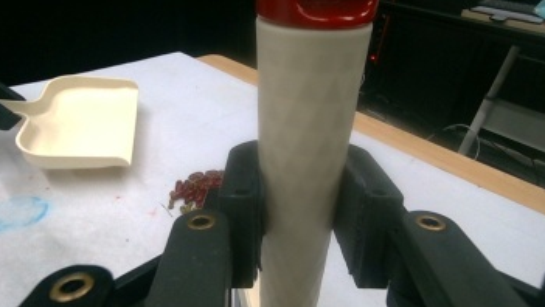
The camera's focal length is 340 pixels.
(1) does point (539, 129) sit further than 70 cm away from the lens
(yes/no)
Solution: Yes
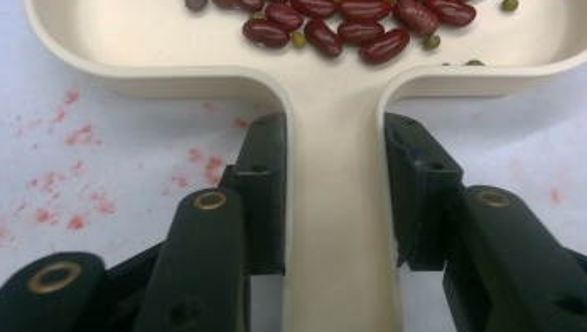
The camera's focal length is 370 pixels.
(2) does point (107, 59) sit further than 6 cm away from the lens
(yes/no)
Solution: Yes
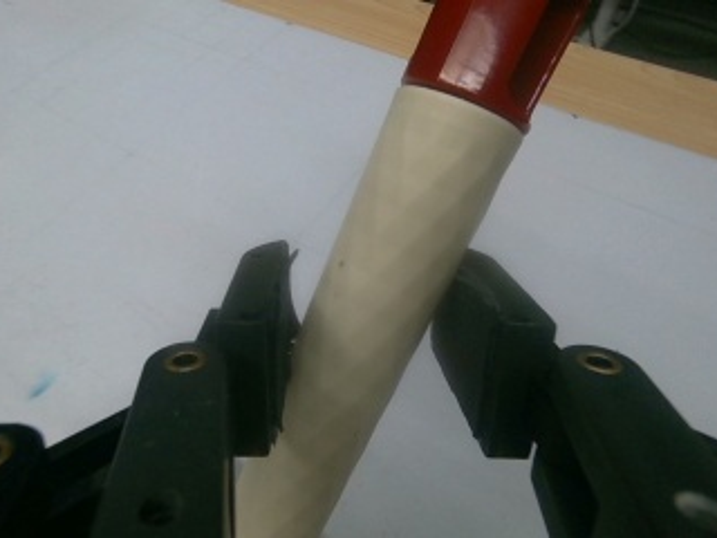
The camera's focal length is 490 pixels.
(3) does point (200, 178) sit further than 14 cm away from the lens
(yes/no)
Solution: Yes
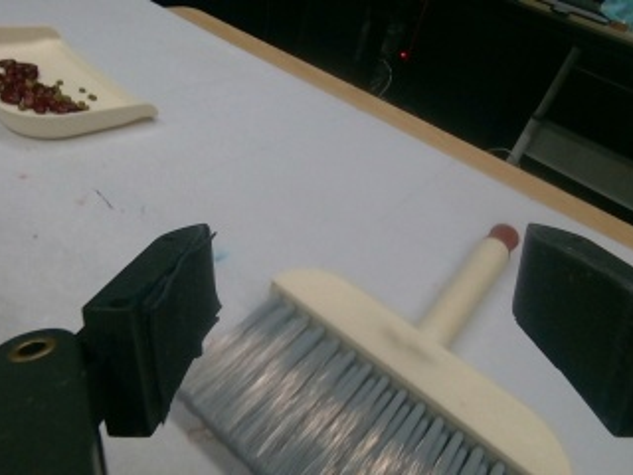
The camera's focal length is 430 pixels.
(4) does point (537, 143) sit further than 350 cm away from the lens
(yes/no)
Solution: No
